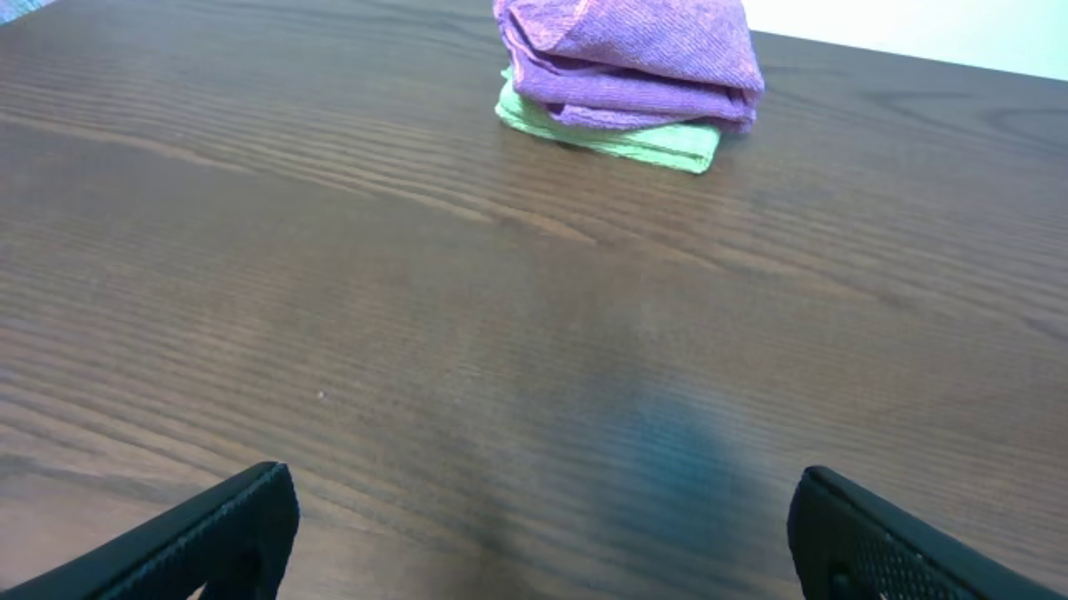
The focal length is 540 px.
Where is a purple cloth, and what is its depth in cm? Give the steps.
Pixel: (628, 64)
Endpoints: (513, 65), (756, 65)
Size in pixels = 756 - 513 = 243 px
True size ≈ 14.7 cm
Distance = focal length · true size / size in pixels = 540 · 14.7 / 243 = 32.7 cm
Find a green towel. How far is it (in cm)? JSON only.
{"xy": [676, 147], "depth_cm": 35.4}
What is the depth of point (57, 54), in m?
0.414
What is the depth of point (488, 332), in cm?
26.8
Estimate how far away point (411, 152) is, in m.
0.359
